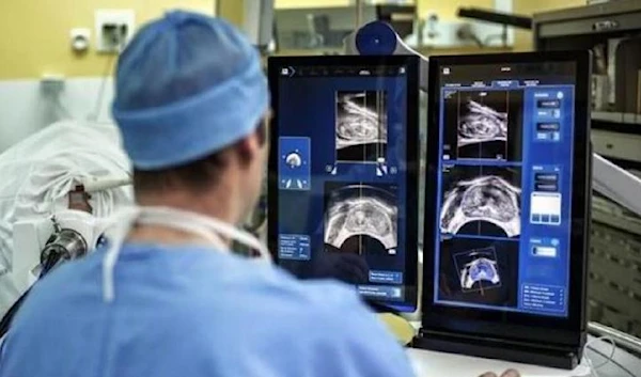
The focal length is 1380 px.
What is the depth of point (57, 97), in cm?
458.3
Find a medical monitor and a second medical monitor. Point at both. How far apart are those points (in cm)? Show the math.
Medical monitor: at (506, 195), depth ≈ 239.1 cm
Second medical monitor: at (347, 172), depth ≈ 249.5 cm
Offset across the image ≈ 27.8 cm
Depth offset = 249.5 − 239.1 = 10.4 cm
Straight-line distance = √(offset across the image² + depth offset²) = √(27.8² + 10.4²) = 29.7 cm
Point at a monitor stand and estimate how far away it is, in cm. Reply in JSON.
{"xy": [500, 349], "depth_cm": 240.4}
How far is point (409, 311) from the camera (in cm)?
252.0
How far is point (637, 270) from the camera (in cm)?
267.5
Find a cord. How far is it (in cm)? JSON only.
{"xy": [107, 72], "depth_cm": 465.9}
